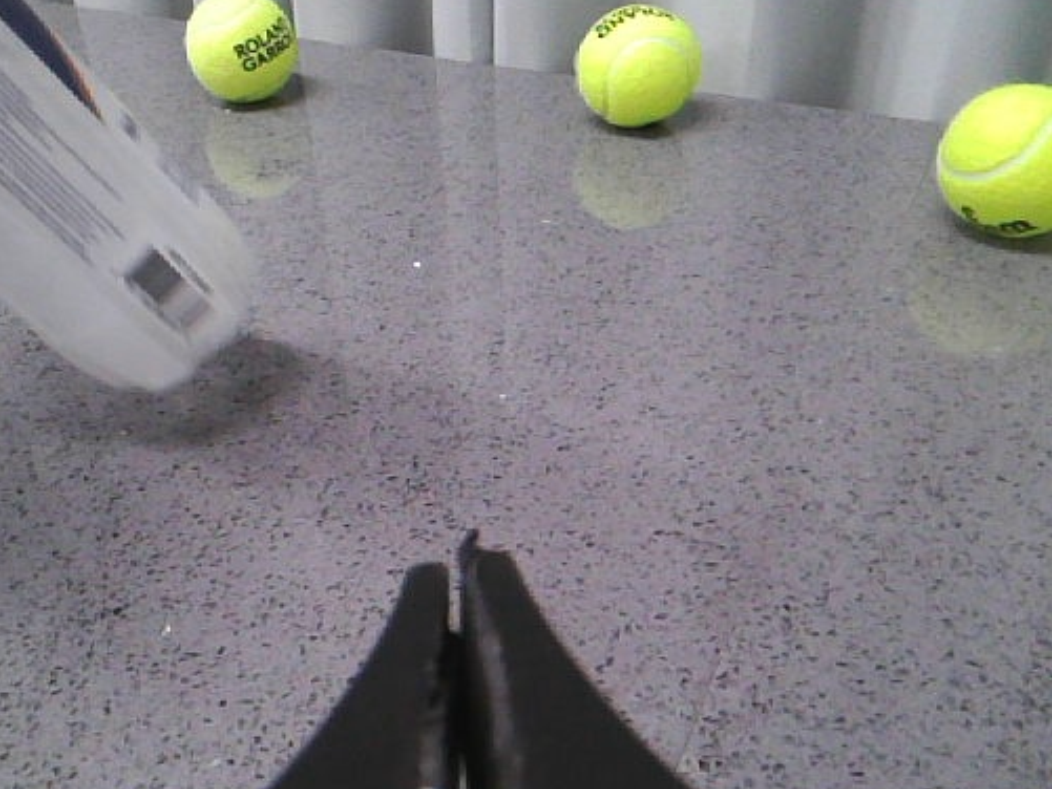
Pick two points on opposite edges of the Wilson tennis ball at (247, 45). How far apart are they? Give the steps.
Physical size ≈ 6.8 cm
Opposite edges: (185, 45), (297, 45)
Apparent size = 297 − 185 = 112 px
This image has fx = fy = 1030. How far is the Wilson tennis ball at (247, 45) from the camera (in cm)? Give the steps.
Distance from the camera = focal length × physical size ÷ apparent size = 1030 × 6.8 ÷ 112 = 62.5 cm
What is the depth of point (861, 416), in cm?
37.5
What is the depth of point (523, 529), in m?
0.33
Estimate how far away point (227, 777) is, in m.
0.27
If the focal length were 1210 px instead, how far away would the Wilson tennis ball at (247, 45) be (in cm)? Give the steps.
Distance from the camera = focal length × physical size ÷ apparent size = 1210 × 6.8 ÷ 112 = 73.5 cm
